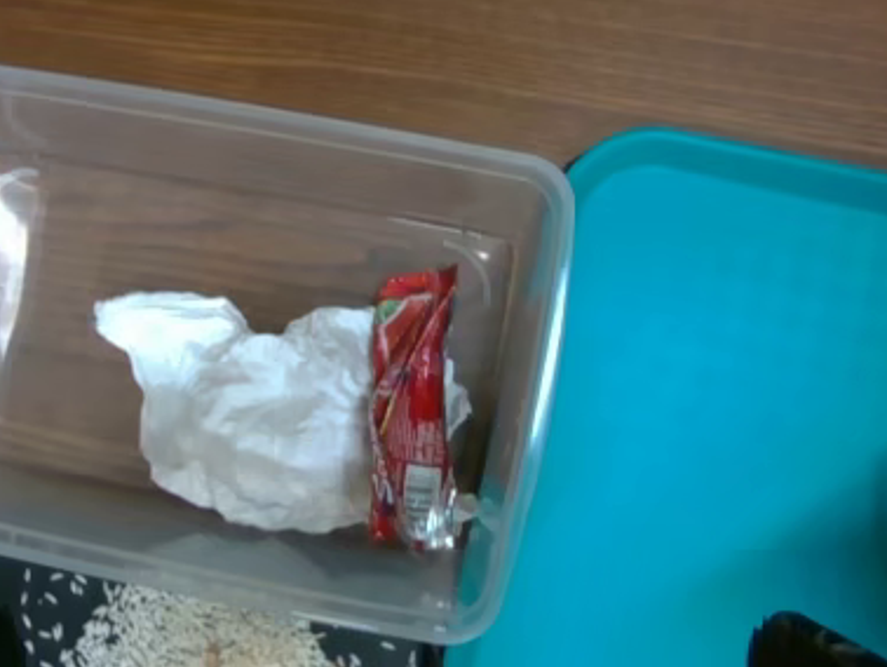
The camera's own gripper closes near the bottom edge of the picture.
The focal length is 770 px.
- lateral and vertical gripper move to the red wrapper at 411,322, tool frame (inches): 0.4 to the right, then 2.5 down
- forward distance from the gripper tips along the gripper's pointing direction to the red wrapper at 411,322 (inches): 10.1
